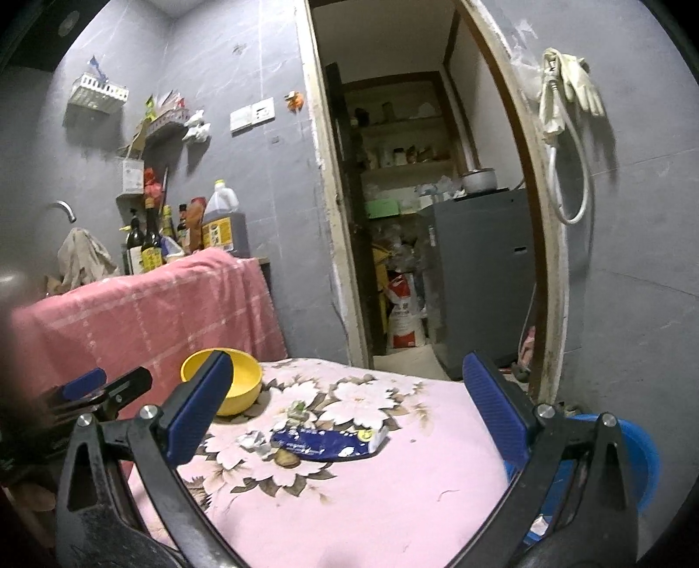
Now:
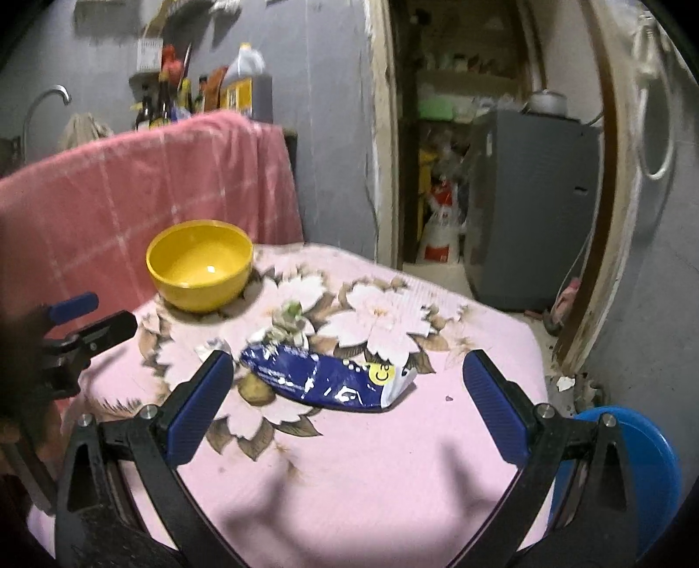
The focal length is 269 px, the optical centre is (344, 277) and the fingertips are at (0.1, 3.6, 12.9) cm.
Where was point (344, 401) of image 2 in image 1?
[346, 454]
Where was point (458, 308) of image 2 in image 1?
[413, 385]
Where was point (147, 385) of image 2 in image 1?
[203, 466]
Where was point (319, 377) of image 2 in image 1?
[327, 444]
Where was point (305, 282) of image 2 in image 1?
[302, 387]
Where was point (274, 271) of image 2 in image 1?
[276, 382]
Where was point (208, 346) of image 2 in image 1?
[246, 436]
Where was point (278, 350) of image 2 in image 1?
[297, 431]
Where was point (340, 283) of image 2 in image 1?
[328, 385]
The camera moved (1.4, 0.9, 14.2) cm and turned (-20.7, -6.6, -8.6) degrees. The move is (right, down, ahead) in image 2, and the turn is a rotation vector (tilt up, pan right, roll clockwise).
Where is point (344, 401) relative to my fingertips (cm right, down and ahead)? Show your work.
In image 1: (346, 454)
Lens distortion: too large to triangulate
Estimated depth ≈ 19.5 cm
Right of the camera ≈ 0.0 cm
Down from the camera ≈ 9.7 cm
Offset = (right, down, depth) − fingertips = (0.0, 9.7, 19.5) − (0.1, 3.6, 12.9) = (-0.1, 6.1, 6.6) cm
Between the fingers? no
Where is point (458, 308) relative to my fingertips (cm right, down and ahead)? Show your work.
In image 1: (413, 385)
Lens distortion: too large to triangulate
Estimated depth ≈ 29.0 cm
Right of the camera ≈ 13.2 cm
Down from the camera ≈ 3.5 cm
Offset = (right, down, depth) − fingertips = (13.2, 3.5, 29.0) − (0.1, 3.6, 12.9) = (13.1, -0.1, 16.1) cm
Between the fingers? no
